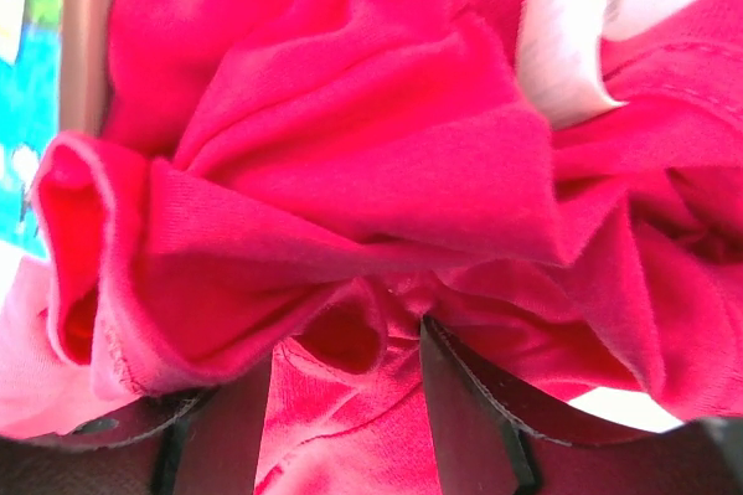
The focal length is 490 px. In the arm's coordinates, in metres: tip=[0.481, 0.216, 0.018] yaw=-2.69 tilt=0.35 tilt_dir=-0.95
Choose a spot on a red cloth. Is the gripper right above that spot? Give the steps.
Red cloth: at (324, 166)
Where the gripper would land: (345, 329)
Gap right in the image: about -0.002 m
Gap up in the image: about 0.062 m
Image right, in the arm's axes = (cos(yaw), sin(yaw)) = (cos(-2.69), sin(-2.69)) = (-0.900, -0.436)
Image up, in the arm's axes = (-sin(yaw), cos(yaw)) = (0.436, -0.900)
Move = gap right * image right + gap up * image up = -0.002 * (-0.900, -0.436) + 0.062 * (0.436, -0.900) = (0.029, -0.055) m
Goal = tip + move = (0.481, 0.216) + (0.029, -0.055) = (0.510, 0.161) m
Distance to move = sqrt(0.029^2 + (-0.055)^2) = 0.062 m
Lined up (within 0.02 m)? 0.062 >= 0.02, so no
